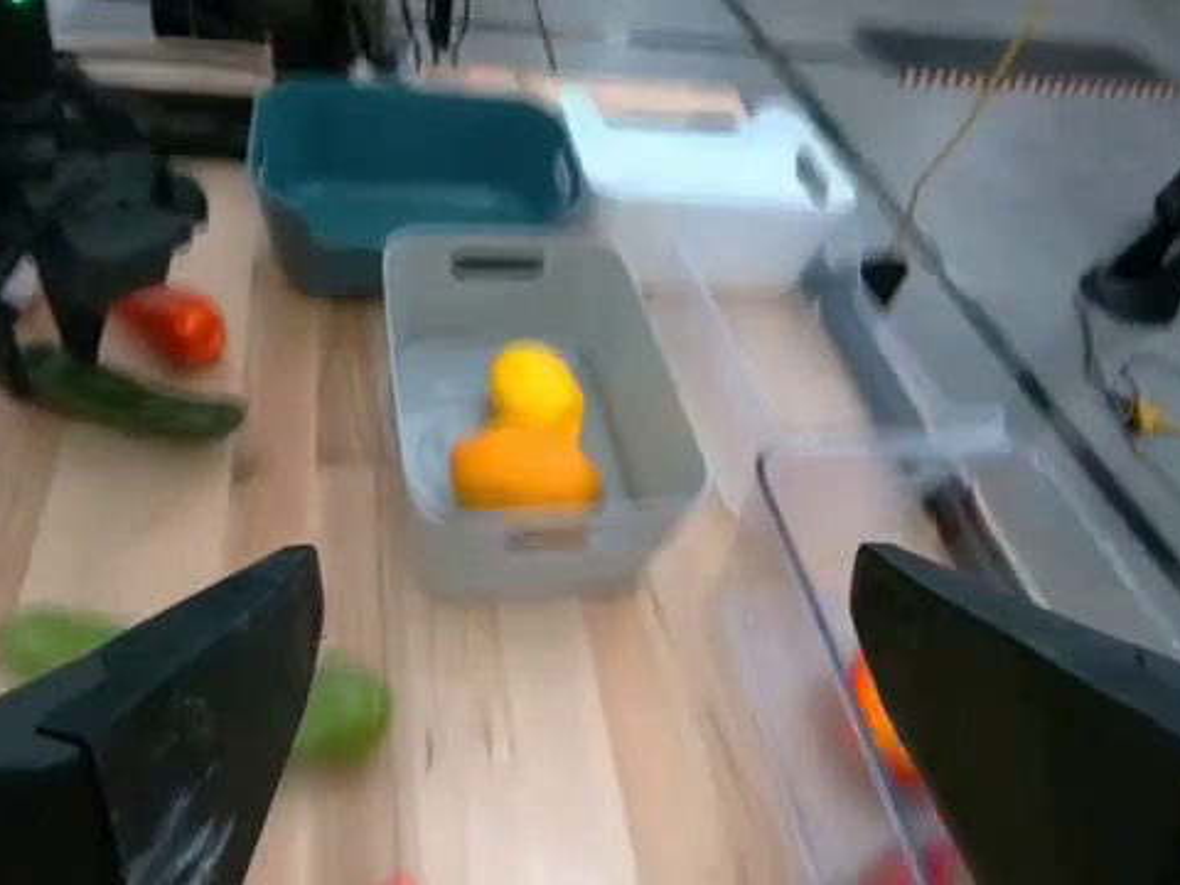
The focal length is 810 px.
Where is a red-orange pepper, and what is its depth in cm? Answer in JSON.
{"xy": [173, 315], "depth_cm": 45.1}
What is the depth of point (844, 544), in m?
0.46
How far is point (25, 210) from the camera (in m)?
0.32
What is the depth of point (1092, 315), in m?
2.29
